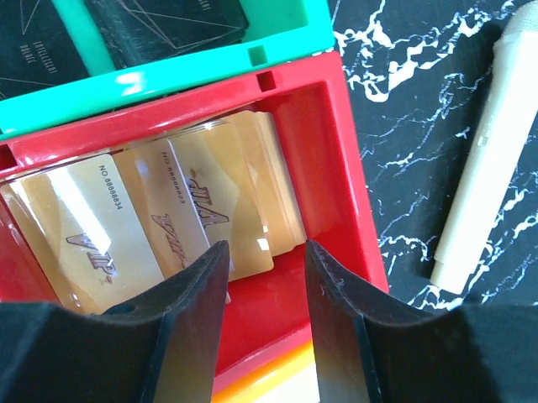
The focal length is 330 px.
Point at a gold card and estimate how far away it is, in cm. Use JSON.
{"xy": [73, 213], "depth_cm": 16.9}
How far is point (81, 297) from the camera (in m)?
0.179
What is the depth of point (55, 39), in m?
0.158
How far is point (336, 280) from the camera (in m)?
0.097
